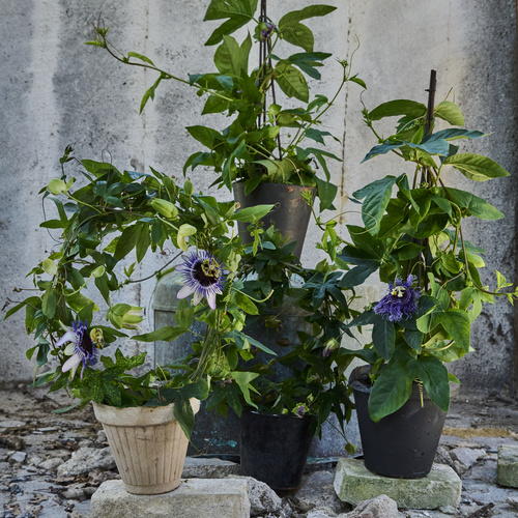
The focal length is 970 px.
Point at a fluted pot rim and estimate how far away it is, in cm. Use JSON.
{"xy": [138, 413], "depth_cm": 130.8}
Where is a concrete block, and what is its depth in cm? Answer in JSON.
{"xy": [397, 488], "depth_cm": 148.8}
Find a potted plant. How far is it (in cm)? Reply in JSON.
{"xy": [293, 362], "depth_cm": 163.7}
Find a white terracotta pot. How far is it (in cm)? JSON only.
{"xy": [146, 445], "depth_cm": 132.6}
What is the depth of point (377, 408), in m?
1.412
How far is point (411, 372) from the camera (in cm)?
141.8
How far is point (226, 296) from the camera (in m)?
1.295
